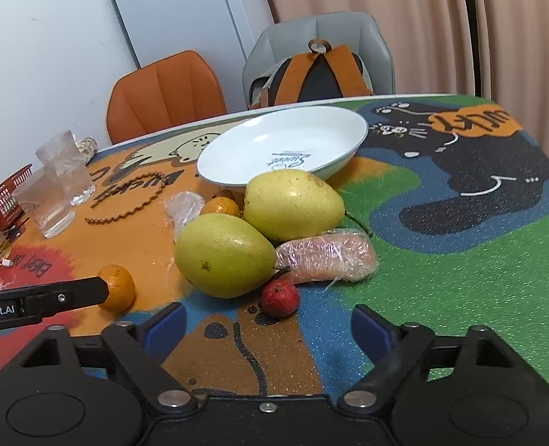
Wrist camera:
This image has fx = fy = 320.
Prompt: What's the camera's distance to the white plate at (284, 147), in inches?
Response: The camera is 16.4 in from the white plate at (284, 147).

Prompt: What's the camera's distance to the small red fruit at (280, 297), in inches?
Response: The camera is 8.1 in from the small red fruit at (280, 297).

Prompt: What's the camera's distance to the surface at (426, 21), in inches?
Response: The camera is 46.0 in from the surface at (426, 21).

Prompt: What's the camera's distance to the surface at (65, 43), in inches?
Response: The camera is 33.0 in from the surface at (65, 43).

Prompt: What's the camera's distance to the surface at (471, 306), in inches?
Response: The camera is 6.9 in from the surface at (471, 306).

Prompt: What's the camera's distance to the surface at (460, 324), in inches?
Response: The camera is 6.7 in from the surface at (460, 324).

